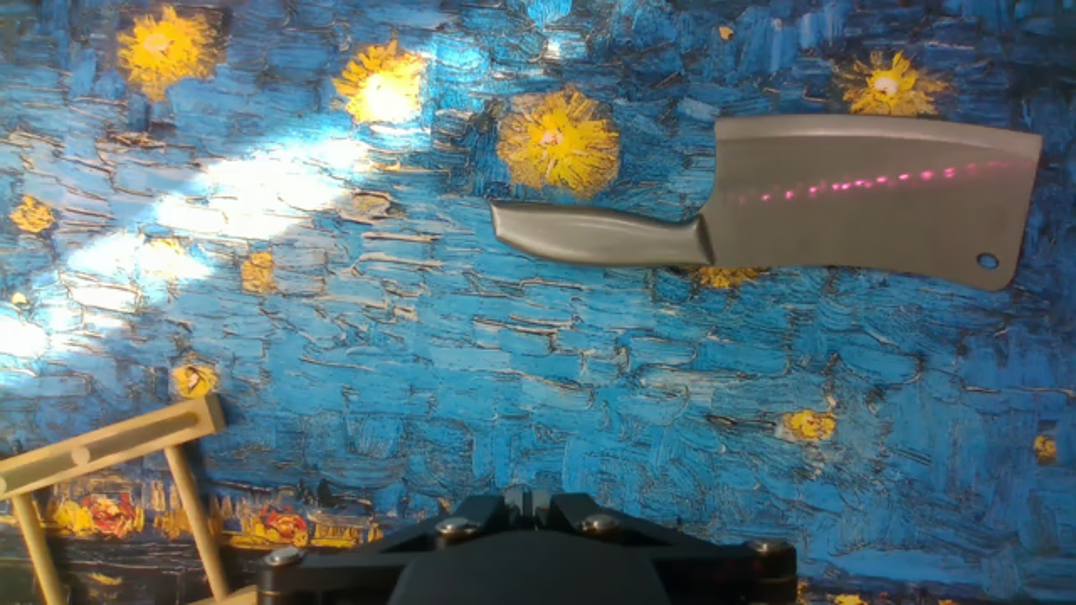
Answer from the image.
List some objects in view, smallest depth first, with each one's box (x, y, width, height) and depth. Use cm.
1. metal cleaver: [491, 114, 550, 175]; 40.8 cm
2. wooden frame: [0, 395, 256, 210]; 41.8 cm

